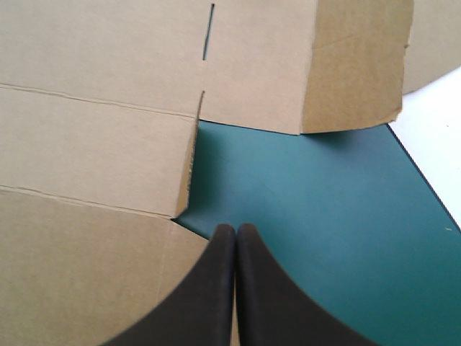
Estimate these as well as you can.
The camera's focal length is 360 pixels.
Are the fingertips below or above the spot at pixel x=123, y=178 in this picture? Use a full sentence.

The fingertips appear below the spot at pixel x=123, y=178 in the picture.

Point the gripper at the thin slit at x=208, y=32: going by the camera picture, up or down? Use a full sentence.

Aiming the end effector at the thin slit at x=208, y=32 requires, in the camera image, a move up.

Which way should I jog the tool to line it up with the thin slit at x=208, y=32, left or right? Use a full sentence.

For alignment with the thin slit at x=208, y=32, the direction of travel is left.

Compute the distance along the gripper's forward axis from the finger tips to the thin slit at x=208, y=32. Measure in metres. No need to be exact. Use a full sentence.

The approach-axis offset between the TCP and the thin slit at x=208, y=32 is 0.28 m.

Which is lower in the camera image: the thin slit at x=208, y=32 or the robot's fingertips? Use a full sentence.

In the camera image, the robot's fingertips appear lower than the thin slit at x=208, y=32.

